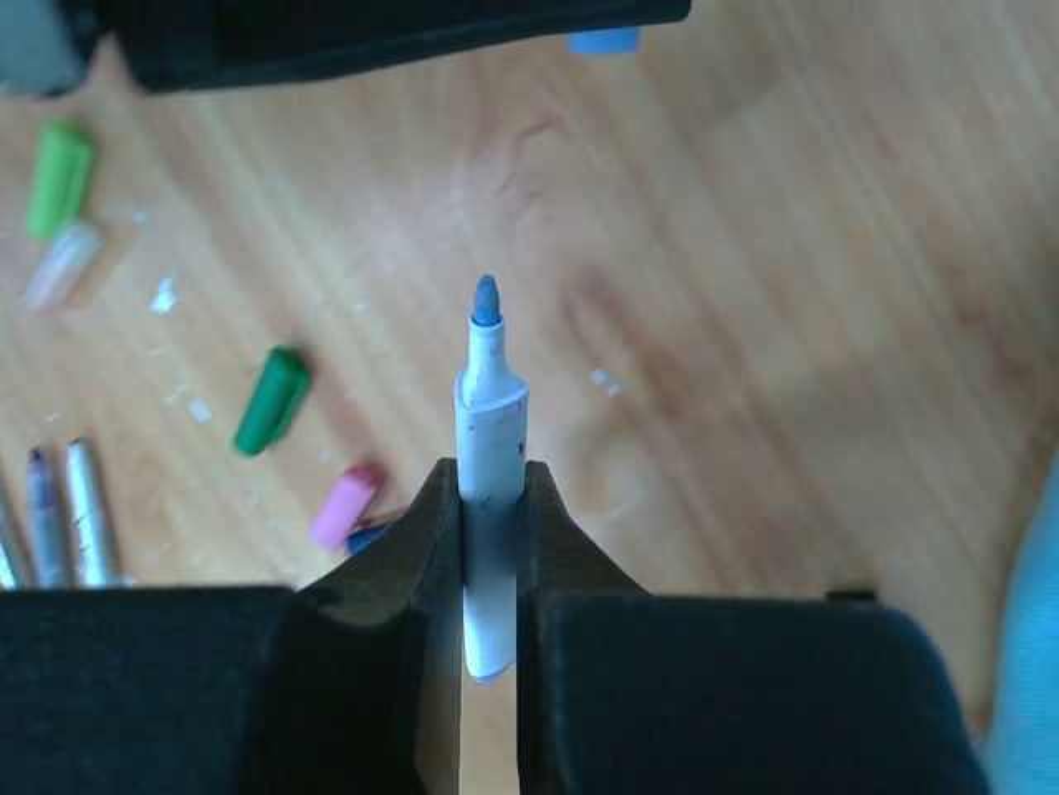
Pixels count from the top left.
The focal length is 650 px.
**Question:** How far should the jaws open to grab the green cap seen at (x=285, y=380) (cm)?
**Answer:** Approx. 1.5 centimetres.

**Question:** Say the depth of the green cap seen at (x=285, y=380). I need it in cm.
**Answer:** Approx. 21.0 centimetres.

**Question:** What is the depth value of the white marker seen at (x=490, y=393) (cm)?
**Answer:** Approx. 10.7 centimetres.

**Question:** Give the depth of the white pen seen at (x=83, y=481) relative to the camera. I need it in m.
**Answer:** Approx. 0.258 metres.

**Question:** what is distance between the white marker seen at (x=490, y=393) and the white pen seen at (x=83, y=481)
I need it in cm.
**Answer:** Approx. 23.3 centimetres.

